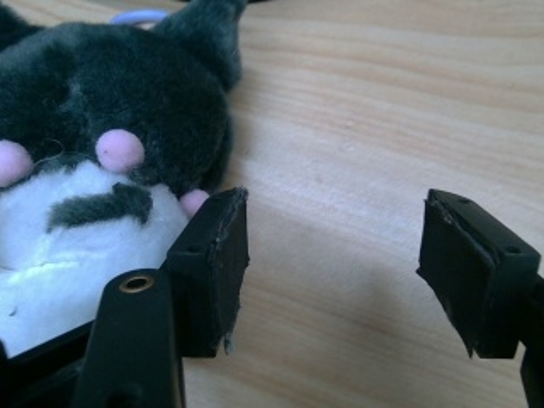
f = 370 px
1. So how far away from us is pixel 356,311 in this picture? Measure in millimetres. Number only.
116
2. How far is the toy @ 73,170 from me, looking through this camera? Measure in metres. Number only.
0.099
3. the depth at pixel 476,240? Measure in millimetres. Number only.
73
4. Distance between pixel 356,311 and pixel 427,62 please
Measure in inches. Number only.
4.3
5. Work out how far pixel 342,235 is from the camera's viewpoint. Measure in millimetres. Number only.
126
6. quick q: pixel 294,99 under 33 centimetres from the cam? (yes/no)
yes
